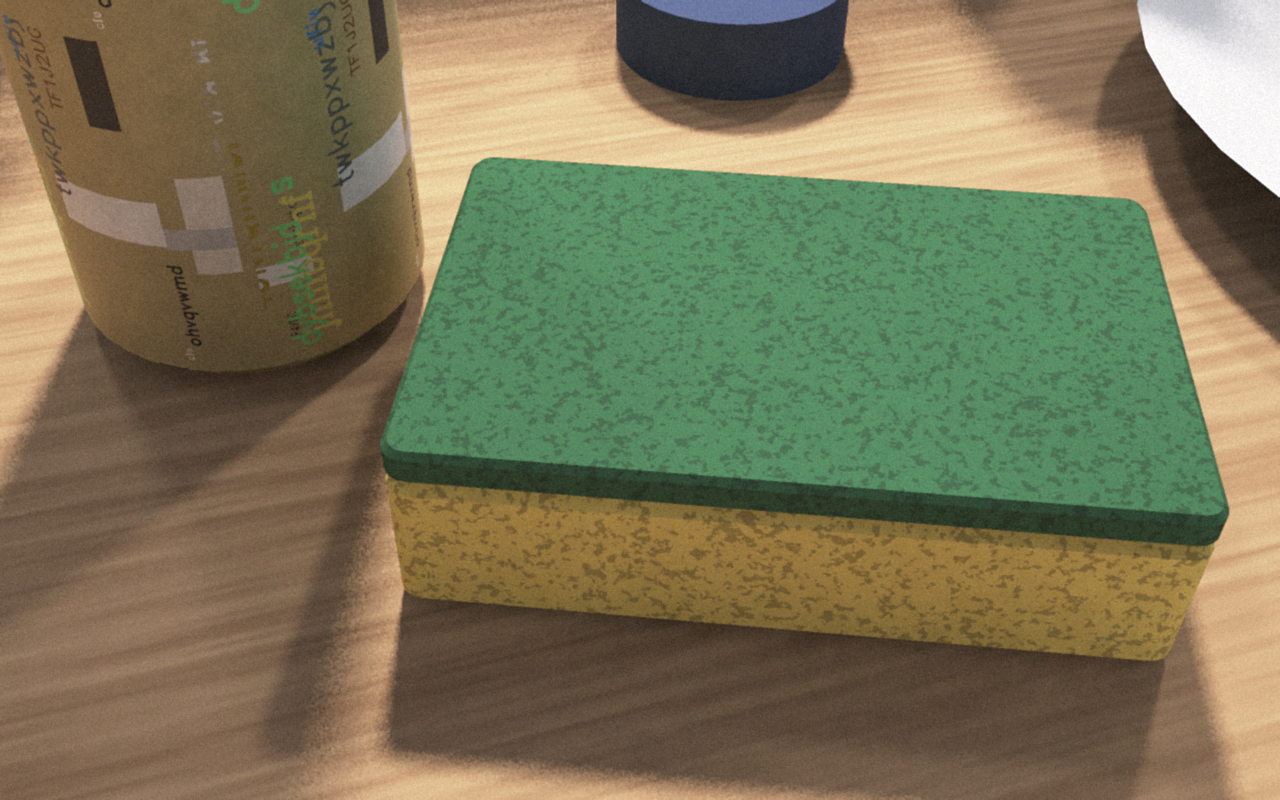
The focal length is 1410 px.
The estimated depth of the surface at (193, 109) from the camera is 0.207 meters.
Relative to the camera, the sponge at (805, 410) sits at a depth of 0.198 meters.
The surface at (798, 299) has a depth from the camera of 0.216 meters.
In this image, the depth of the surface at (1062, 657) is roughly 0.207 meters.
The distance from the sponge at (805, 410) to the surface at (193, 109) is 0.100 meters.
The direct distance between the surface at (406, 498) and the surface at (1062, 657) works out to 0.098 meters.
